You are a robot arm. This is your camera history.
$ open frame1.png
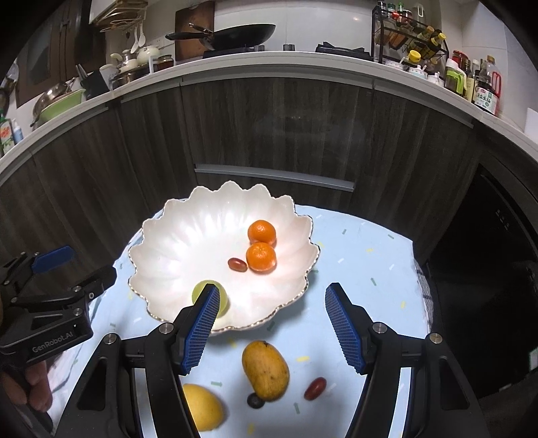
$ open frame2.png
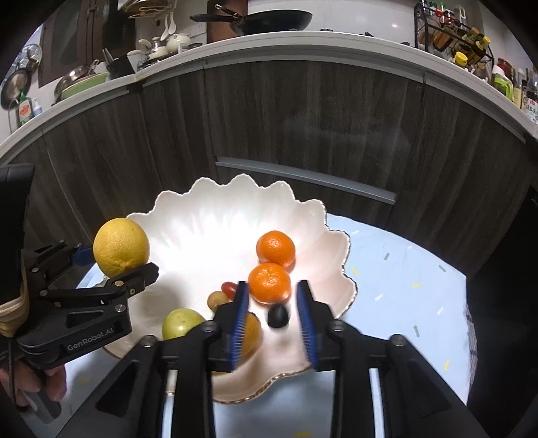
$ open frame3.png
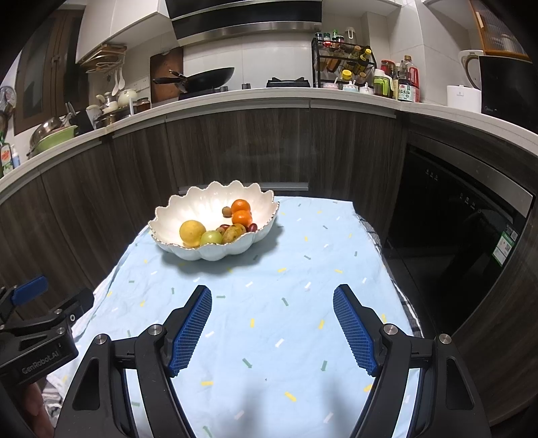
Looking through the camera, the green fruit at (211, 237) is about 14.5in away.
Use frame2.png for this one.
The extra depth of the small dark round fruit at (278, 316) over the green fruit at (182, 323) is 1.3in.
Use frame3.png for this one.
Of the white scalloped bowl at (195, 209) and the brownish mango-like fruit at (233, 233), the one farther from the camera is the white scalloped bowl.
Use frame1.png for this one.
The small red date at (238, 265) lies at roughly 12.2in from the camera.
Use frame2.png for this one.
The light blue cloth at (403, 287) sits 8.9in from the camera.
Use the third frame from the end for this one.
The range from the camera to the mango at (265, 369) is 7.5in.
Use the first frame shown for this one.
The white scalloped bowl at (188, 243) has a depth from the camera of 13.9in.
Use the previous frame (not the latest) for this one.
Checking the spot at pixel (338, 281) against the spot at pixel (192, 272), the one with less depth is the spot at pixel (338, 281).
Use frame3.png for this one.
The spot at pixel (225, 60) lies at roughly 37.0in from the camera.
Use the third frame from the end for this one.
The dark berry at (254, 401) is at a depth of 7.0in.
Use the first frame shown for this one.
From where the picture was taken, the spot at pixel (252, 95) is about 19.7in away.
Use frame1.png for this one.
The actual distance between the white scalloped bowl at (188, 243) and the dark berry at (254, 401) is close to 11.0in.
